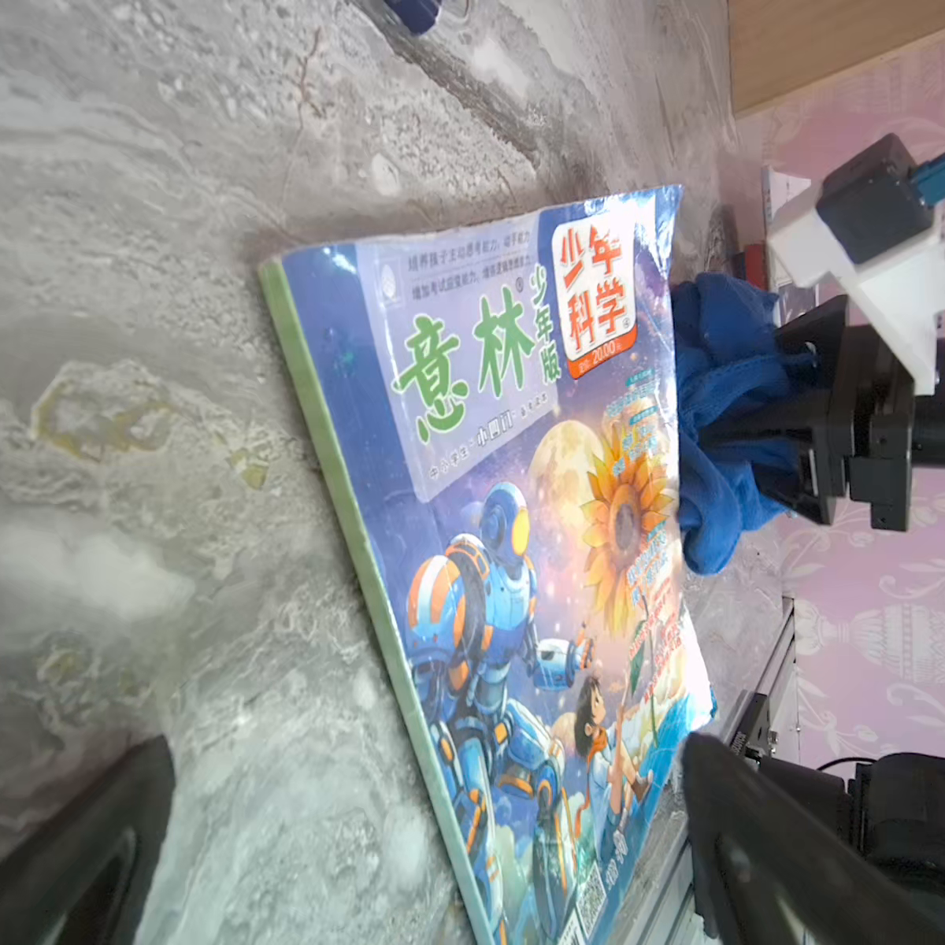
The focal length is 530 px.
Seen from the wrist camera, the cloth located at (x=735, y=372) is offset from the fingertips by 16.4 centimeters to the right.
Along where the gripper points, the separation between its tips and the book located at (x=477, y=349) is 9.0 centimeters.
In the pointing direction, the distance still to close between the jaws and the cloth located at (x=735, y=372) is 21.1 centimeters.
The off-center distance of the book from the gripper centerline is 1.5 centimeters to the right.
